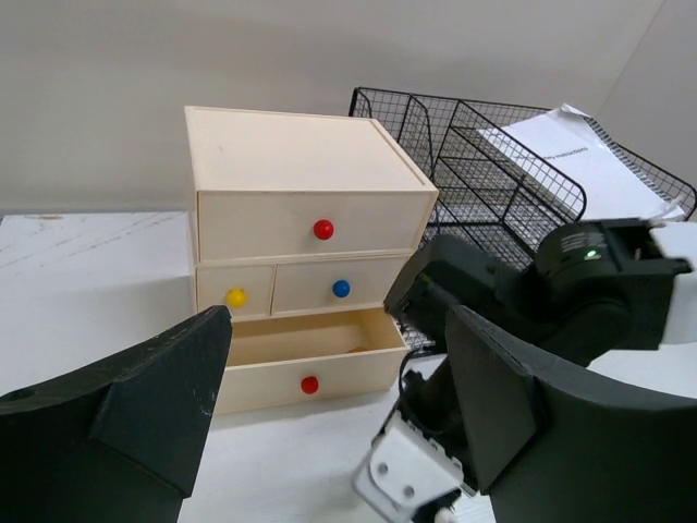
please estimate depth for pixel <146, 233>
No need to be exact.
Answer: around 64 centimetres
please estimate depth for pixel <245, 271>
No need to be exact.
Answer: around 41 centimetres
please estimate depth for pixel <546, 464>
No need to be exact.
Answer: around 7 centimetres
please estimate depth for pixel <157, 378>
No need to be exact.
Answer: around 9 centimetres
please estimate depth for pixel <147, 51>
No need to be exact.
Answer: around 57 centimetres
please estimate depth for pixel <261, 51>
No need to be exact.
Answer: around 61 centimetres
